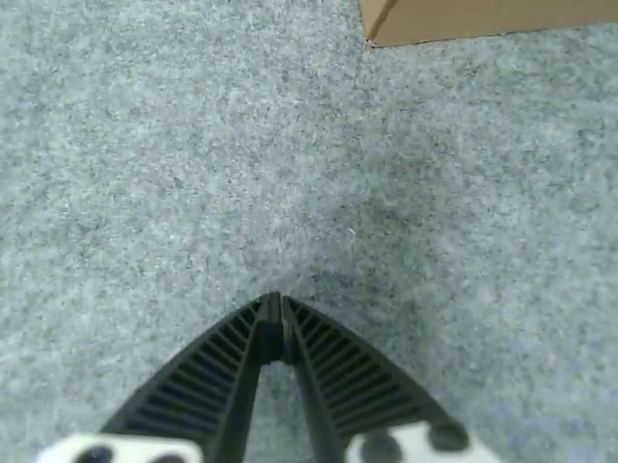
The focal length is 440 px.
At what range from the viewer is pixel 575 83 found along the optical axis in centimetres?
14.8

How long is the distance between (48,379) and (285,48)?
0.12m

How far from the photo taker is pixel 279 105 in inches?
5.38

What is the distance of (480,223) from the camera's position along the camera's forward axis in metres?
0.14

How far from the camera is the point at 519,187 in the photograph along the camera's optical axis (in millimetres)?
141

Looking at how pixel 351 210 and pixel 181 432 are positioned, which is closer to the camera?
pixel 181 432

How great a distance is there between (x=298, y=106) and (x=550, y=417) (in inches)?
4.70

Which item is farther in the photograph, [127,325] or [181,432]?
[127,325]

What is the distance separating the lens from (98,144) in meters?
0.12

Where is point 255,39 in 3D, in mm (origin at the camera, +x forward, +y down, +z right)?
(139, -59, -14)

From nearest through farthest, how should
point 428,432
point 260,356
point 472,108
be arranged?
point 428,432 < point 260,356 < point 472,108

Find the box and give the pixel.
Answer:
(463, 19)

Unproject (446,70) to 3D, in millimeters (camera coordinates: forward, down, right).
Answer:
(141, -50, 47)

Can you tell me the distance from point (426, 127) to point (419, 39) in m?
0.03

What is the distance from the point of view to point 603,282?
0.14 meters

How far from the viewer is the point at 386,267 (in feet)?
0.42

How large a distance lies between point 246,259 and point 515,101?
101 millimetres

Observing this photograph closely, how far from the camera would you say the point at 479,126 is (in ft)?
0.46
